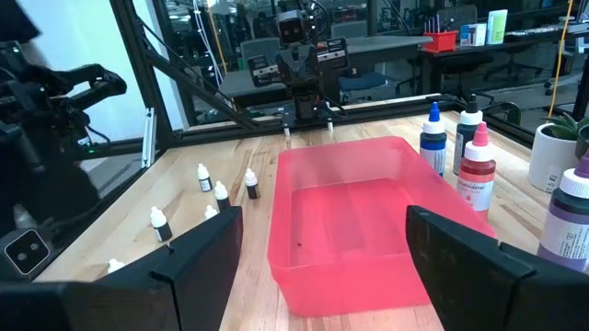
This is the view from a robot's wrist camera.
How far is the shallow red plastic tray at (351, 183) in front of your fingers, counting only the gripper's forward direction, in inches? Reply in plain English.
The forward distance from the fingertips along the gripper's pointing direction to the shallow red plastic tray at (351, 183) is 13.3 in.
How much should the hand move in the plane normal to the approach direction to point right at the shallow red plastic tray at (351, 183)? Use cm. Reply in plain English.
In the gripper's frame, pointing the fingers straight at the shallow red plastic tray at (351, 183) calls for a shift of 7.2 cm right and 13.4 cm down.
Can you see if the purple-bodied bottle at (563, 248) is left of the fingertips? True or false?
False.
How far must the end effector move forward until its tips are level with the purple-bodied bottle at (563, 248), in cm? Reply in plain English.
Along the tool axis, the purple-bodied bottle at (563, 248) sits beyond the tool tip by 12.1 cm.
